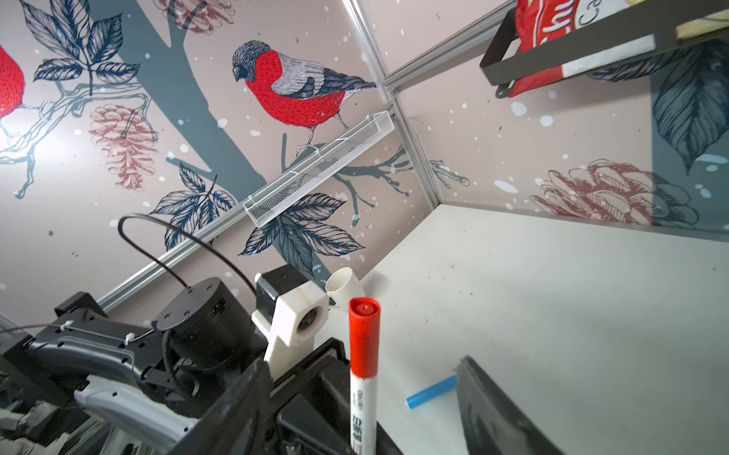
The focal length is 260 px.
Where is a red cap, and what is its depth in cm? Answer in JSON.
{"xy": [368, 362], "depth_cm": 11.4}
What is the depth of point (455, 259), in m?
0.655
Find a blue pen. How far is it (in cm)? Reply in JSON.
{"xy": [444, 386], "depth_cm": 42.4}
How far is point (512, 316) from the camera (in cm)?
46.7
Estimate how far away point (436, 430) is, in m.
0.391
